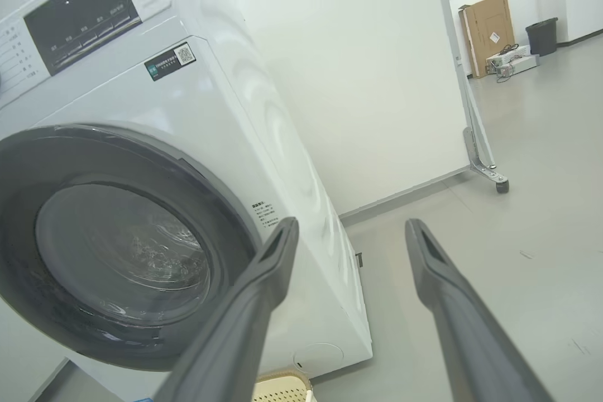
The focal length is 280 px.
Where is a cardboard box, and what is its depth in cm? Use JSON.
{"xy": [486, 23], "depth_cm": 264.9}
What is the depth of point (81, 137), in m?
0.33
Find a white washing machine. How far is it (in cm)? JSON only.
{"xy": [148, 168], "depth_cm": 35.2}
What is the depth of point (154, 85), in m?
0.34
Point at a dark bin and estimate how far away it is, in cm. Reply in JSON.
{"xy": [543, 29], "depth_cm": 252.0}
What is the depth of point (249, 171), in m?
0.40
